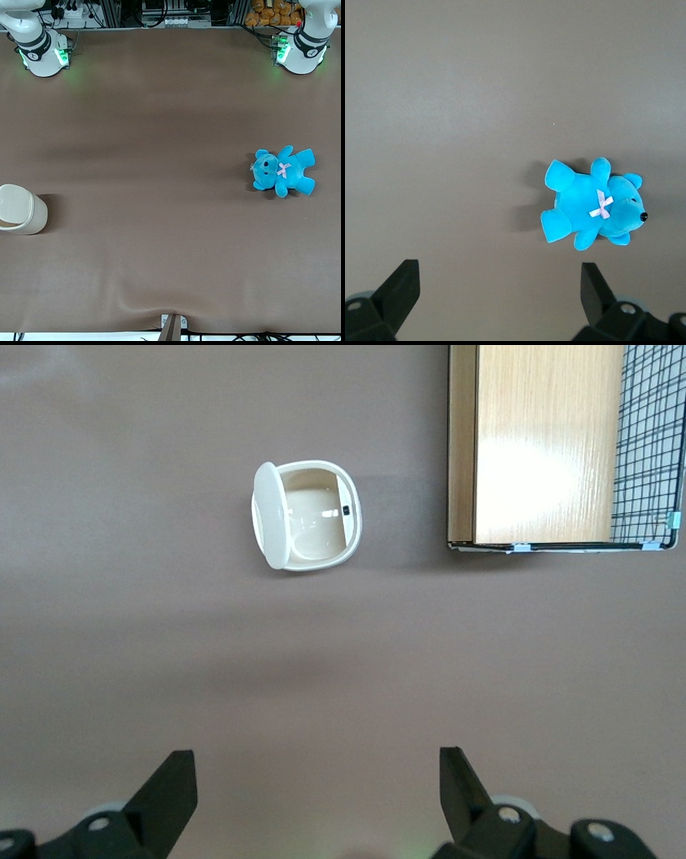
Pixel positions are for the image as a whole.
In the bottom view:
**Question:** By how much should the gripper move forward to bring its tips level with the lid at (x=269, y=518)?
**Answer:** 34.1 centimetres

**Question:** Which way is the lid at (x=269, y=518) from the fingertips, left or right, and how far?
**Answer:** left: 8.3 centimetres

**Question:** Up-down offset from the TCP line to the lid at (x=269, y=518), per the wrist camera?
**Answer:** up: 10.9 centimetres

